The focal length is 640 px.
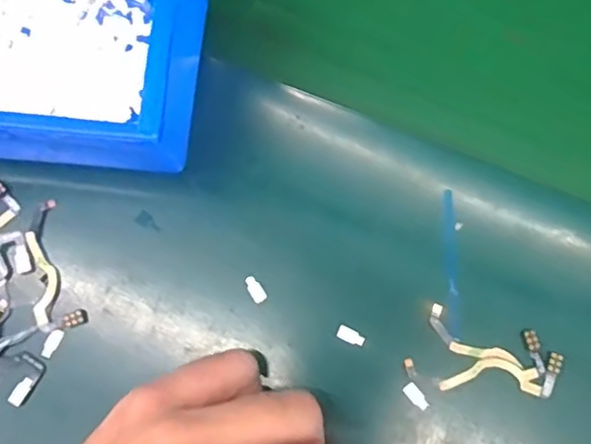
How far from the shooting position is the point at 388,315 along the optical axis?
0.833 feet

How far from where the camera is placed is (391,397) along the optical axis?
9.76 inches

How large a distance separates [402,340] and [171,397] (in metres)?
0.092

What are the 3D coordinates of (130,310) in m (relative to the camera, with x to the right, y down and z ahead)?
(-0.066, 0.036, 0.261)

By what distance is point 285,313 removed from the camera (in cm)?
25.7

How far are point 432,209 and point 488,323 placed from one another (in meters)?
0.050

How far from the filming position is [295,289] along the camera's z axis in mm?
259

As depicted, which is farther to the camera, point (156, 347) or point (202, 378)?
point (156, 347)

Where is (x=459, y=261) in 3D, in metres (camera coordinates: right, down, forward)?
(0.066, 0.016, 0.256)

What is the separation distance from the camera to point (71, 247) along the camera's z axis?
10.53 inches

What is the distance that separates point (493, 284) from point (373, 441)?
0.253 feet

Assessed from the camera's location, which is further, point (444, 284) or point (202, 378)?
point (444, 284)

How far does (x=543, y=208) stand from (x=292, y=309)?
11.2 centimetres

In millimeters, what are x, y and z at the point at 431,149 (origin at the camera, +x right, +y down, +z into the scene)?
(58, -31, 271)

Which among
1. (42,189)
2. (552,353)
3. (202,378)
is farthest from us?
(42,189)

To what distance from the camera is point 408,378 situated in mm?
249

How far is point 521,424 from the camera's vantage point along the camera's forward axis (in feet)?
0.806

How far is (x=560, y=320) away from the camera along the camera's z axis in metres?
0.250

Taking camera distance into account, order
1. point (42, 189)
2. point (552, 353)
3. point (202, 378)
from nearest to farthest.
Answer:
point (202, 378) < point (552, 353) < point (42, 189)

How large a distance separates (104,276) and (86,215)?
0.091 feet

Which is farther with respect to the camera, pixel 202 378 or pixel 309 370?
pixel 309 370

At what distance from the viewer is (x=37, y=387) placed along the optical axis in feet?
0.835

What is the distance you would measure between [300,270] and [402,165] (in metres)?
0.061
